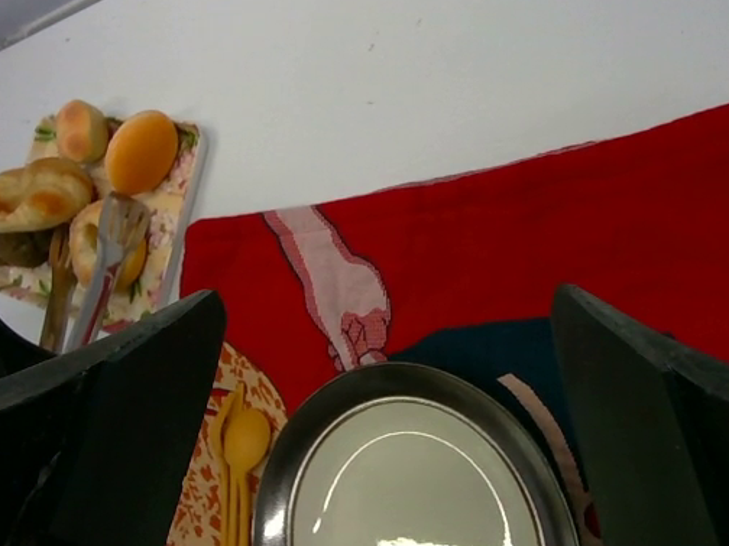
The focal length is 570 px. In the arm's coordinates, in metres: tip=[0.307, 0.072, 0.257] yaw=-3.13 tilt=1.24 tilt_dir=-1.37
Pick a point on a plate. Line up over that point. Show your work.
Plate: at (398, 465)
Going straight down, the gripper lands at: (584, 359)
Gap right in the picture ~ -0.124 m
Gap up in the picture ~ -0.061 m
Picture right, in the arm's axes = (cos(yaw), sin(yaw)) = (cos(-3.13), sin(-3.13)) = (-1.000, -0.012)
Picture up, in the arm's axes = (-sin(yaw), cos(yaw)) = (0.012, -1.000)
Move = gap right * picture right + gap up * picture up = -0.124 * (-1.000, -0.012) + (-0.061) * (0.012, -1.000) = (0.123, 0.062) m
Goal = tip + move = (0.307, 0.072) + (0.123, 0.062) = (0.430, 0.134) m
Length of the move = sqrt(0.123**2 + 0.062**2) = 0.138 m
Already lined up (within 0.02 m)? 0.138 >= 0.02, so no
